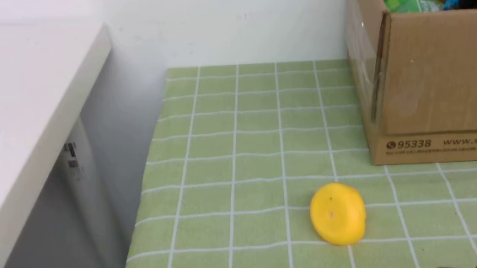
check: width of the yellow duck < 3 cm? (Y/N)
N
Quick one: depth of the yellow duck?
36.8 cm
